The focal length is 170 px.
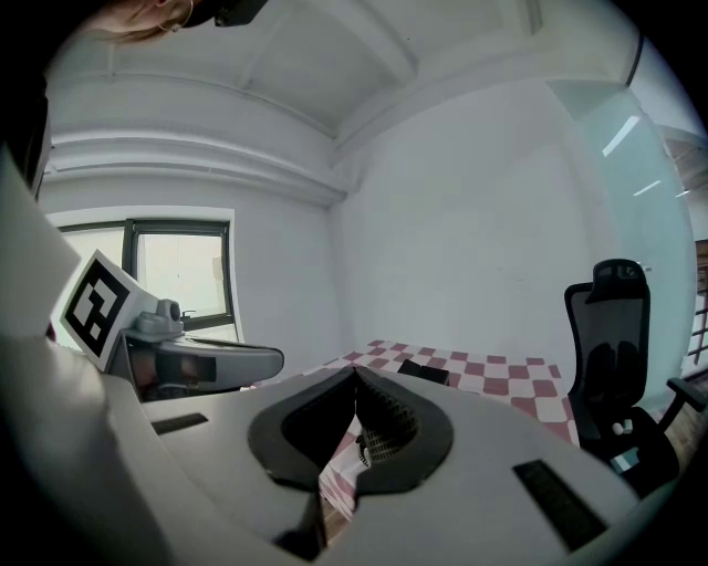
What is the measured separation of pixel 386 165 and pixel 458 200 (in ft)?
2.453

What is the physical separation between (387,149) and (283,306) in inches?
68.56

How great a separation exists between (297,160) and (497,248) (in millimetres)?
1557

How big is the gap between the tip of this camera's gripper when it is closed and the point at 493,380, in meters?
0.542

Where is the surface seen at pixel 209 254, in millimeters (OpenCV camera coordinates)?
(-1322, -260, 1225)

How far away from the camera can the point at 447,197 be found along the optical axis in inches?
41.02

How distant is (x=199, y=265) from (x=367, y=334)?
5.606 feet

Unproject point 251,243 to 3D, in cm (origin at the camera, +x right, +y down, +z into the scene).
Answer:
(-85.9, -32.9, 123.8)

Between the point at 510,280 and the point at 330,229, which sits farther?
the point at 330,229

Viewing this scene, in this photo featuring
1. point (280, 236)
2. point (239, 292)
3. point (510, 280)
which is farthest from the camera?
point (280, 236)

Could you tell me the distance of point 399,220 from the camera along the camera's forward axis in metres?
1.315

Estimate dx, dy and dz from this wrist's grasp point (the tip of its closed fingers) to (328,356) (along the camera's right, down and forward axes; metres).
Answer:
(-0.292, 0.747, 1.622)

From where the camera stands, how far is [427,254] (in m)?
1.191

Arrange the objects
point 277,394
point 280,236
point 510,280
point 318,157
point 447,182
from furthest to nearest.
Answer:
1. point 318,157
2. point 280,236
3. point 447,182
4. point 510,280
5. point 277,394

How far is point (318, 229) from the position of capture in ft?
5.837

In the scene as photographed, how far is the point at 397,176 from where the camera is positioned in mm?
1275

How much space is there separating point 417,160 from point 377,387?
1.579 m

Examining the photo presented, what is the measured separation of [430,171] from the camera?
1.088 metres

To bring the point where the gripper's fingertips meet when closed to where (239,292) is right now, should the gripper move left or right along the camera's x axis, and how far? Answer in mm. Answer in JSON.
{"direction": "left", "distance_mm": 889}

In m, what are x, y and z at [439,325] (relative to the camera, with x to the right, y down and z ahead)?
(0.635, 0.318, 1.164)

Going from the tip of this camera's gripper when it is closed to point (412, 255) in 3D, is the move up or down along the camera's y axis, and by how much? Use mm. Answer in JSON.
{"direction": "up", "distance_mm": 271}

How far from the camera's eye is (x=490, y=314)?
0.926 metres

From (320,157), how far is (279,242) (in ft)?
3.961

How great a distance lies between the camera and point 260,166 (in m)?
1.017

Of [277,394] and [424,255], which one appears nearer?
[277,394]

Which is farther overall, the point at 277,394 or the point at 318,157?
the point at 318,157

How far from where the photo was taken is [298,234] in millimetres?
1584
